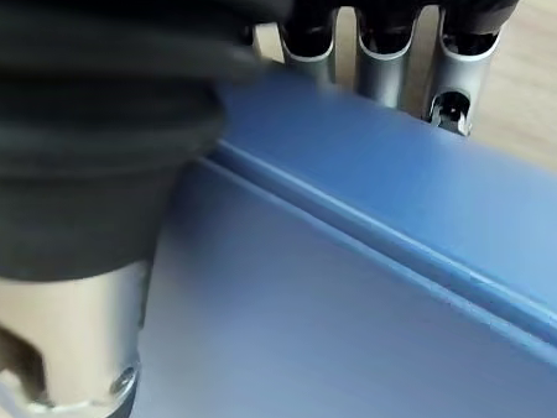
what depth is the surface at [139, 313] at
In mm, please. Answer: 84 millimeters from the camera.
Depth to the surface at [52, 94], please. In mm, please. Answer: About 51 millimeters from the camera.
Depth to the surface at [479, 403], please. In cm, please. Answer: I'd say 7.5 centimeters.
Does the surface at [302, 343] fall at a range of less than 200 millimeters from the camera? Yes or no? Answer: Yes
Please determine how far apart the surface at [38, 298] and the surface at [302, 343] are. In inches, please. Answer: approx 2.1 inches
